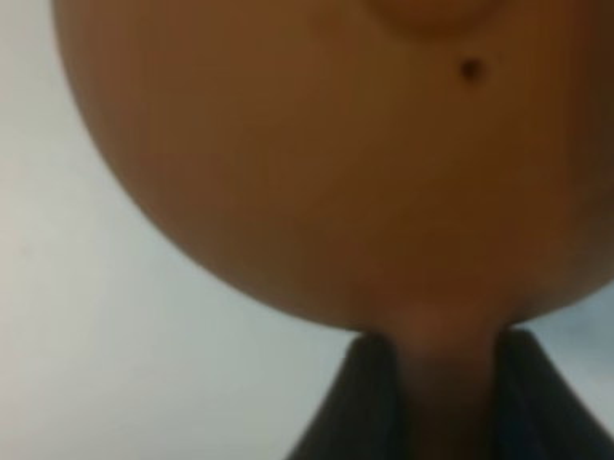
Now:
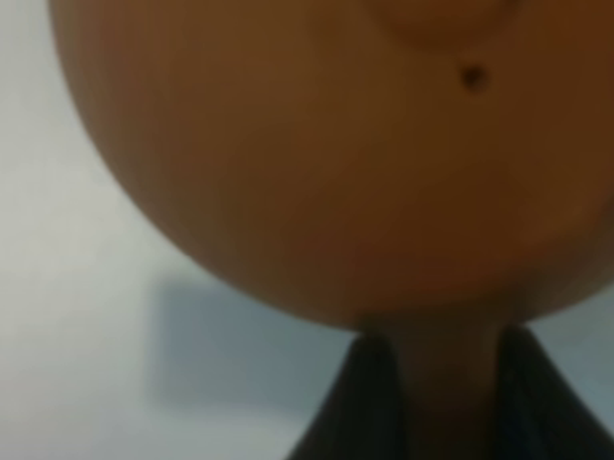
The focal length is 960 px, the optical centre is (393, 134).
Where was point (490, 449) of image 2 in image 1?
on the gripper
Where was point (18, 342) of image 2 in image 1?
[163, 405]
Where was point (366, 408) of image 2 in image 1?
on the gripper
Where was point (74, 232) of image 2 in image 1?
[211, 338]
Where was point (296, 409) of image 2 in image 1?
out of view
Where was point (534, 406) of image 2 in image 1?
on the gripper
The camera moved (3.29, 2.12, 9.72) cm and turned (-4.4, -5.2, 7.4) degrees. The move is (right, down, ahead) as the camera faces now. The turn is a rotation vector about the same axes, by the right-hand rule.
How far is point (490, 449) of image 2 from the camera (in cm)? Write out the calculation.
Same point in image 1: it moves with the camera, so can't triangulate
Depth by eye ≈ 10.5 cm
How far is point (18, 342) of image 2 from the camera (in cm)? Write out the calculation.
Same point in image 1: (163, 405)
Lens distortion: small
Corrected for the turn = (163, 405) rotated by (4.4, 5.2, -7.4) degrees = (287, 344)
Disparity in x = 287 - 18 = 269 px
Pixels from centre = 287 - 393 = -106 px
Depth = (focal length · move right - pixels from centre · move ahead) / disparity = (960 · 3.29 - (-106) · 9.72) / 269 = (3158.4 - (-1030.32)) / 269 = 4188.72 / 269 = 15.6 cm
